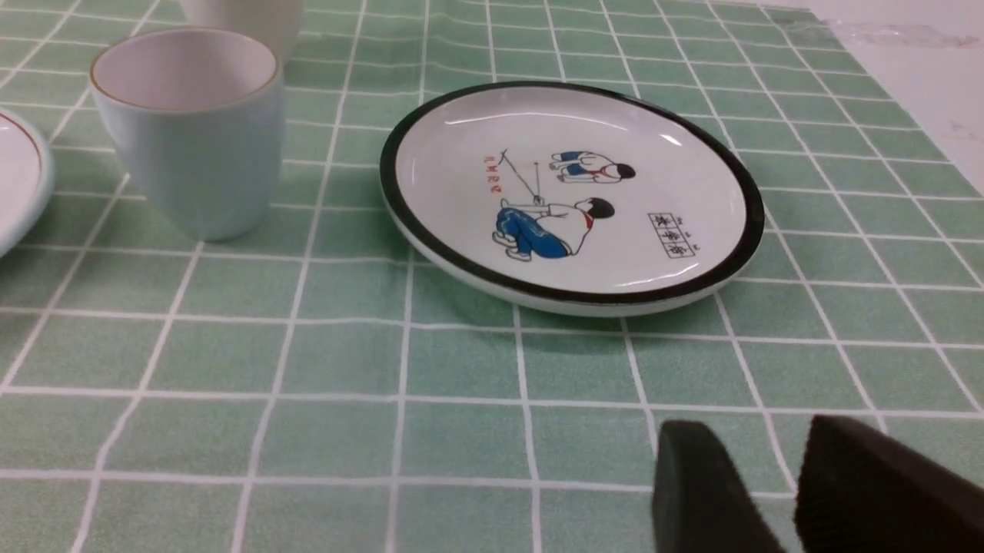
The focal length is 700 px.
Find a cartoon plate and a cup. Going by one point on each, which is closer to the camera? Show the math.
Cartoon plate: pixel (569, 193), depth ≈ 37.4 cm
Cup: pixel (193, 130), depth ≈ 27.1 cm
Comparison: 27.1 < 37.4
Closer to the camera: cup
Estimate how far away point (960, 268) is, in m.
0.371
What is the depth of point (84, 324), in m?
0.282
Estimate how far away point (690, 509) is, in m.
0.084
